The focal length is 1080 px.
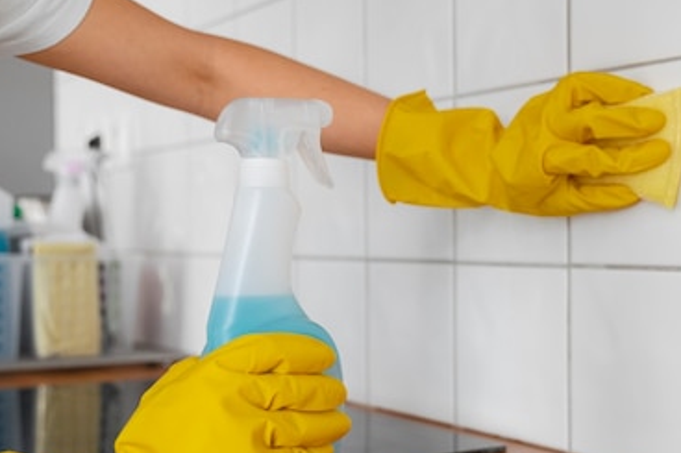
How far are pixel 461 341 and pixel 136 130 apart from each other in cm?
102

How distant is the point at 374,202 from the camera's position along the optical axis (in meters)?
1.28

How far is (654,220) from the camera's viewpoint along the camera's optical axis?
91cm

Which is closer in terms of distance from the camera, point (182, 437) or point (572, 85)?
point (182, 437)

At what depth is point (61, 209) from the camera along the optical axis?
1867 mm

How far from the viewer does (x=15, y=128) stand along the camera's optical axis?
2233 millimetres

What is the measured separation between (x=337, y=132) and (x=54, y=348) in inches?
32.0

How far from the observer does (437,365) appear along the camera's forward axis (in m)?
1.18

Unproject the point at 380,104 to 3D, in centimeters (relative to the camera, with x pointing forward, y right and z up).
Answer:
(103, 4, 12)

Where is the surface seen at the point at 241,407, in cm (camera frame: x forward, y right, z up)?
(70, -6, -12)

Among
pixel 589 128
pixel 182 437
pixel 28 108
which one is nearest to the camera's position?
pixel 182 437

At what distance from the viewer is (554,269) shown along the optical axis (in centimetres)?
101

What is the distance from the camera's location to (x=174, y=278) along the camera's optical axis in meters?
1.84

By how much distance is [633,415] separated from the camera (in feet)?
3.06

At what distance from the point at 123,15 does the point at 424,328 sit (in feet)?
1.58

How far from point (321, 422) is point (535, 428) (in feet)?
1.22

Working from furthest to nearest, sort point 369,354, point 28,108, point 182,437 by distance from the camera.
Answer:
point 28,108 > point 369,354 > point 182,437

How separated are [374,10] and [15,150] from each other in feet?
3.88

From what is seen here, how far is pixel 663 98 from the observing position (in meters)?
0.89

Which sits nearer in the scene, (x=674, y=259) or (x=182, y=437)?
(x=182, y=437)

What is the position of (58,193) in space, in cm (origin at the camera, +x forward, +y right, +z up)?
(189, -49, 6)

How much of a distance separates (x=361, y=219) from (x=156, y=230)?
70 cm

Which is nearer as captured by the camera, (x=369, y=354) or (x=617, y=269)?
(x=617, y=269)
